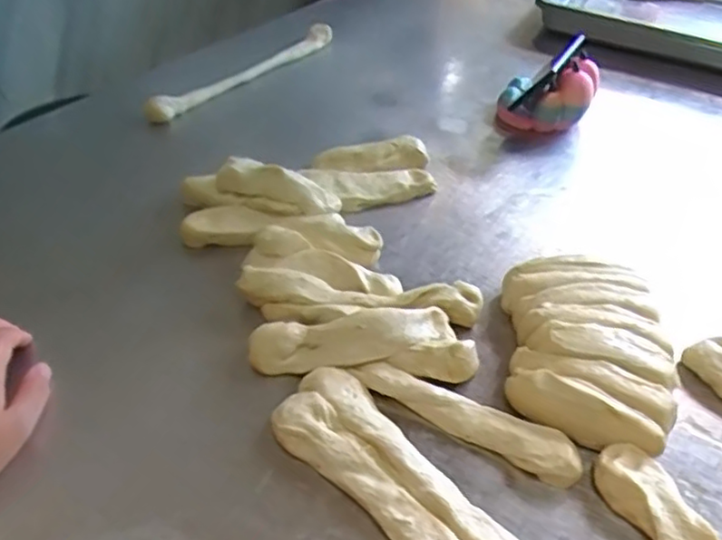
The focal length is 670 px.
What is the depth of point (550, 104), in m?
0.780
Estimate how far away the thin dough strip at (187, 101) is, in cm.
84.8
